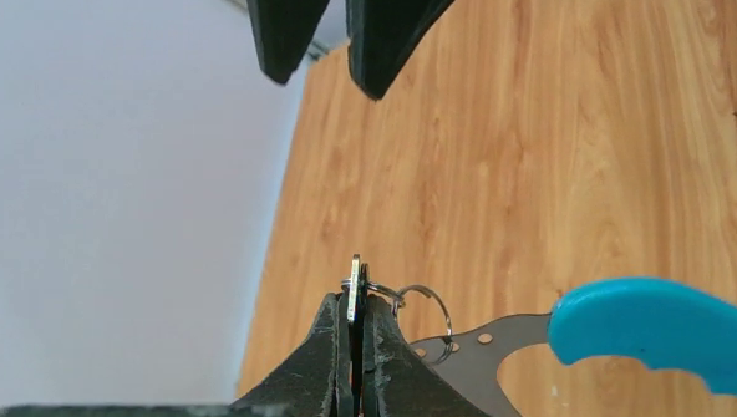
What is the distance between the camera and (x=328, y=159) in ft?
2.684

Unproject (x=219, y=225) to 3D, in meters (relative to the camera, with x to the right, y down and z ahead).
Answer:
(-0.230, 0.028, 0.828)

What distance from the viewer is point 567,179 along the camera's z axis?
484 mm

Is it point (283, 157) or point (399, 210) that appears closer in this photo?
point (399, 210)

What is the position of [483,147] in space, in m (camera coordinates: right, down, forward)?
(0.122, -0.064, 0.579)

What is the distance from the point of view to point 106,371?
670mm

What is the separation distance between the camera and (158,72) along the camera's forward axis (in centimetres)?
82.6

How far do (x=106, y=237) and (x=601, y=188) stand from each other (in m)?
0.608

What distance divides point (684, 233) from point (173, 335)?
2.069 feet

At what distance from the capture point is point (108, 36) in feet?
2.586

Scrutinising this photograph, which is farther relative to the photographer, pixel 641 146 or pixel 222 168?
pixel 222 168

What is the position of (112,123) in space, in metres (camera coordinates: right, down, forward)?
(-0.360, -0.118, 0.759)

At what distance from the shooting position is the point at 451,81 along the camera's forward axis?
669 millimetres

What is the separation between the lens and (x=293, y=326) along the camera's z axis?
0.711m

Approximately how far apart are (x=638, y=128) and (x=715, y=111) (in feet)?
0.184

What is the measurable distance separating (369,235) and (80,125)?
42.2 cm

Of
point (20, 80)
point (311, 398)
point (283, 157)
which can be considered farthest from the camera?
point (283, 157)

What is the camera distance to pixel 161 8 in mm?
857

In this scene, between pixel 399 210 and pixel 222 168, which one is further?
pixel 222 168

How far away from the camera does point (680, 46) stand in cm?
45.4

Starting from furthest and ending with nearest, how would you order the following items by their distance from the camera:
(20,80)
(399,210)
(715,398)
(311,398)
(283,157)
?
(283,157) > (20,80) > (399,210) > (715,398) > (311,398)

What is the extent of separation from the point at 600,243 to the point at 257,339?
0.512m

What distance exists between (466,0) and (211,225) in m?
0.483
